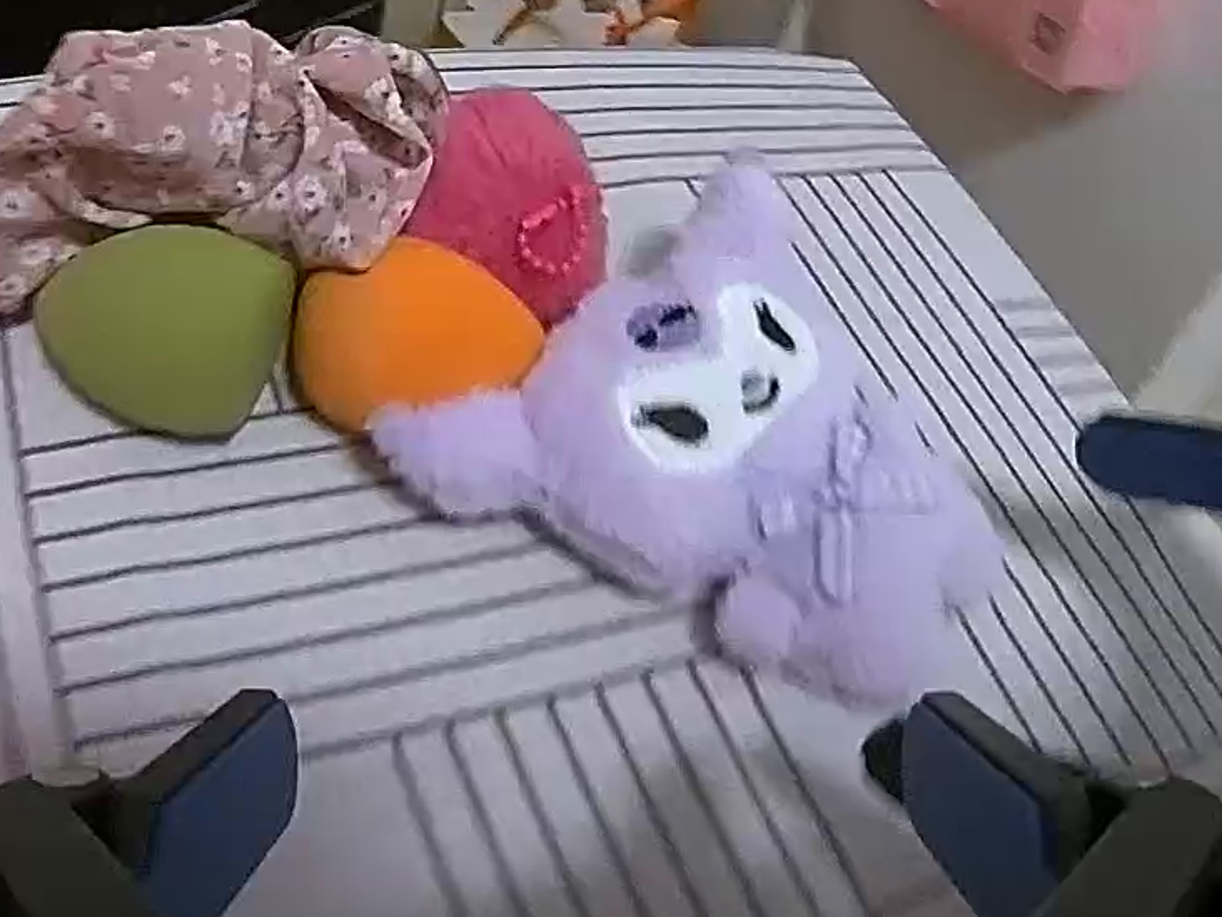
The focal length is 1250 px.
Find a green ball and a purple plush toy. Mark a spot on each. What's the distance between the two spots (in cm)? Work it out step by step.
Green ball: pixel (164, 321), depth ≈ 21.9 cm
Purple plush toy: pixel (703, 426), depth ≈ 22.6 cm
Difference across the image ≈ 10.0 cm
Depth difference = 22.6 − 21.9 = 0.7 cm
Total distance = √(difference across the image² + depth difference²) = √(10.0² + 0.7²) = 10.0 cm
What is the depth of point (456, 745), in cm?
21.0
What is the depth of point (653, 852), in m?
0.206
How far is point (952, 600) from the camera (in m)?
0.233
